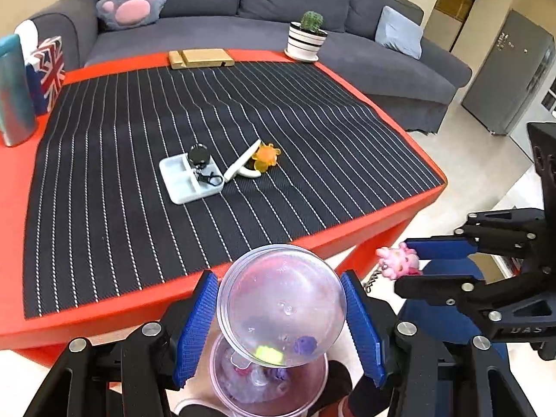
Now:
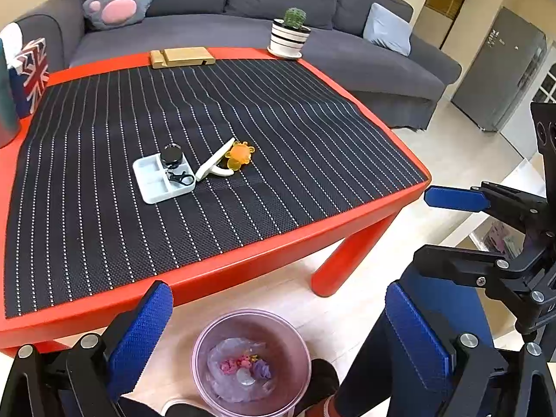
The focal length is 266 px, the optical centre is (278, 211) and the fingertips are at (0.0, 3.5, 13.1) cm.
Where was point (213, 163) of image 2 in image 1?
[241, 164]
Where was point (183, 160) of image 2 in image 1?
[211, 161]
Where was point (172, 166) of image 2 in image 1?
[200, 166]
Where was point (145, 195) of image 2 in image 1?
[173, 195]
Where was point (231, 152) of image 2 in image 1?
[257, 154]
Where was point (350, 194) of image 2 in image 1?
[373, 197]
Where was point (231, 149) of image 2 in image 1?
[257, 151]
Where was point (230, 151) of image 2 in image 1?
[257, 153]
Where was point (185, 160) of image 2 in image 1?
[213, 161]
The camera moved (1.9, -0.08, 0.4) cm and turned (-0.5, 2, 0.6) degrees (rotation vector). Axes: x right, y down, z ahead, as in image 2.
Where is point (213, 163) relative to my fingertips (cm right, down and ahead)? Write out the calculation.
Same point in image 1: (241, 164)
Lens distortion: too large to triangulate
Estimated depth ≈ 26.3 cm
Right of the camera ≈ -6.7 cm
Down from the camera ≈ -5.0 cm
Offset = (right, down, depth) − fingertips = (-6.7, -5.0, 26.3) − (0.0, 3.5, 13.1) = (-6.7, -8.5, 13.2) cm
If I closed now, would that point be between the fingertips? no
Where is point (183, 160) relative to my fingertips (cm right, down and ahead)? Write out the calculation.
Same point in image 1: (211, 161)
Lens distortion: too large to triangulate
Estimated depth ≈ 26.7 cm
Right of the camera ≈ -10.1 cm
Down from the camera ≈ -5.4 cm
Offset = (right, down, depth) − fingertips = (-10.1, -5.4, 26.7) − (0.0, 3.5, 13.1) = (-10.1, -8.9, 13.6) cm
If I closed now, would that point be between the fingertips? no
